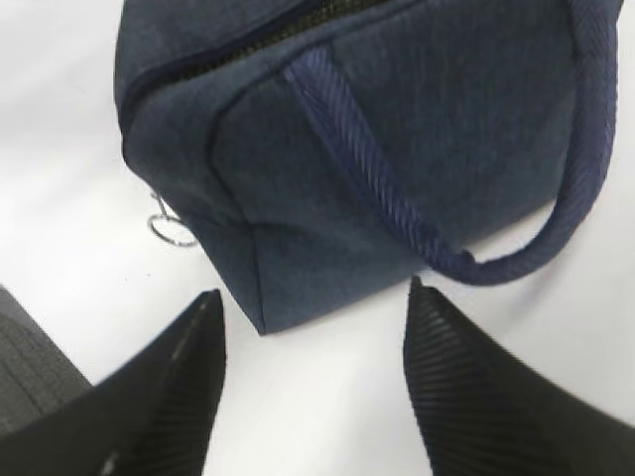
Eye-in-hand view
[request] When the zipper located at (x=184, y=68) is pulled away from the looped handle located at (x=320, y=88), which side of the zipper located at (x=184, y=68) goes last, left or right? Format: JSON
[reply] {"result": "right"}
[request] Relative to the zipper located at (x=184, y=68), is the camera's pointing error a rightward one? Format: JSON
[reply] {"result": "yes"}
